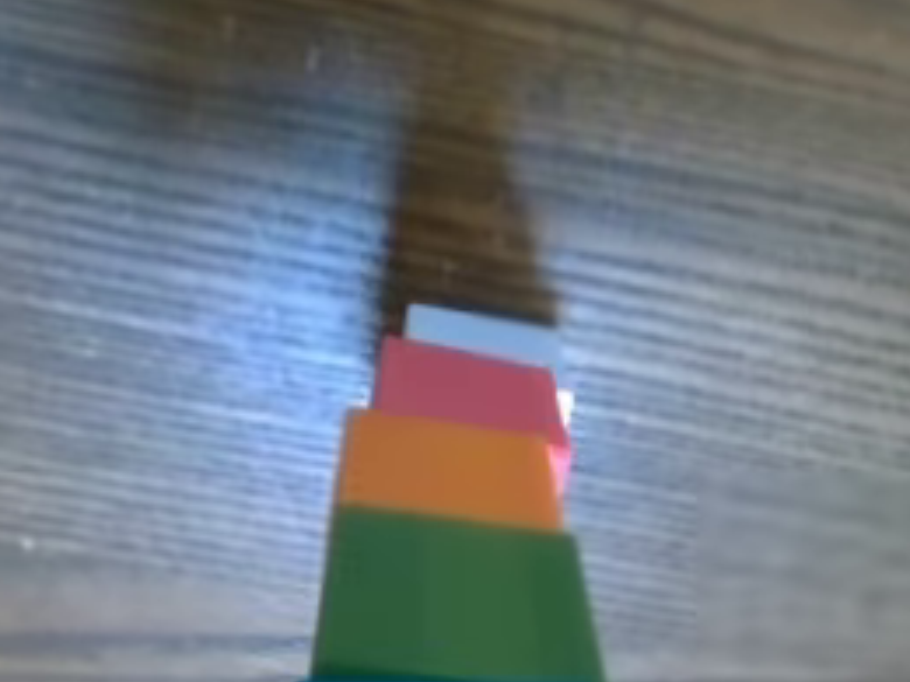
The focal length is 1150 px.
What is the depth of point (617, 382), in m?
0.201
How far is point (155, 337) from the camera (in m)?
0.194
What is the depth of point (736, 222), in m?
0.188
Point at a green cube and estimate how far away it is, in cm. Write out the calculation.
Pixel: (453, 606)
Edges: (325, 592), (592, 622)
Apparent span = √((592 − 325)² + (622 − 592)²) = 269 px
Actual span ≈ 2.9 cm
Depth = focal length × actual span ÷ apparent span = 1150 × 2.9 ÷ 269 = 12.4 cm
